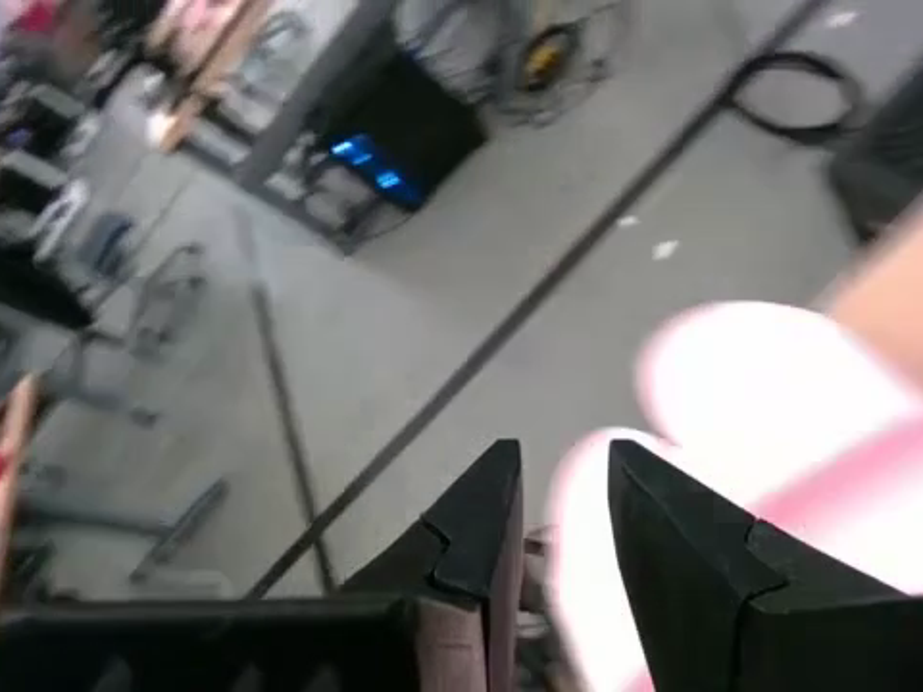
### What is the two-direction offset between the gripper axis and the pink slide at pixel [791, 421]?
right by 10.9 centimetres, then down by 6.0 centimetres

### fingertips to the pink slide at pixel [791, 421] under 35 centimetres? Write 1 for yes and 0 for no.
1

